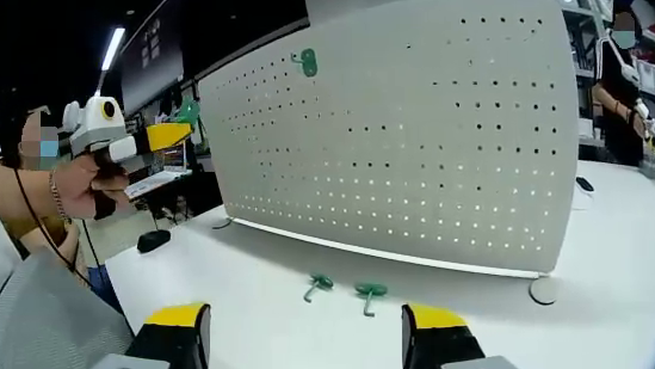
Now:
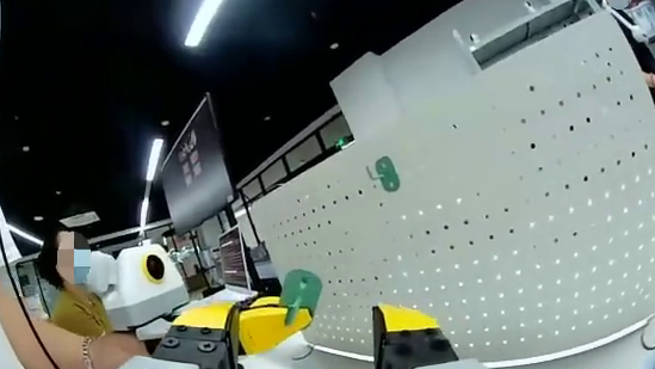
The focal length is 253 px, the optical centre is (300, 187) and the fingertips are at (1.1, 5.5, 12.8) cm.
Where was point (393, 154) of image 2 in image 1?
[317, 48]
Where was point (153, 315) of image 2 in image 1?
[104, 138]
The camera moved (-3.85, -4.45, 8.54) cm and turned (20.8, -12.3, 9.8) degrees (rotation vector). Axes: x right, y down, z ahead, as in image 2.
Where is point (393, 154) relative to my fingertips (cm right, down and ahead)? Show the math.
Match in image 1: (317, 48)
Lens distortion: too large to triangulate
Depth ≈ 29.5 cm
Right of the camera ≈ 11.4 cm
Down from the camera ≈ -4.1 cm
From the fingertips = (right, down, depth) - fingertips = (11.4, -4.1, 29.5) - (1.1, 5.5, 12.8) = (10.3, -9.6, 16.7) cm
Is that point where the fingertips would close? no
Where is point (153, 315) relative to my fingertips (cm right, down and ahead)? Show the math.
Match in image 1: (104, 138)
Lens distortion: too large to triangulate
Depth ≈ 15.9 cm
Right of the camera ≈ -11.9 cm
Down from the camera ≈ 10.3 cm
From the fingertips = (right, down, depth) - fingertips = (-11.9, 10.3, 15.9) - (1.1, 5.5, 12.8) = (-13.0, 4.8, 3.1) cm
Is that point where the fingertips would close? no
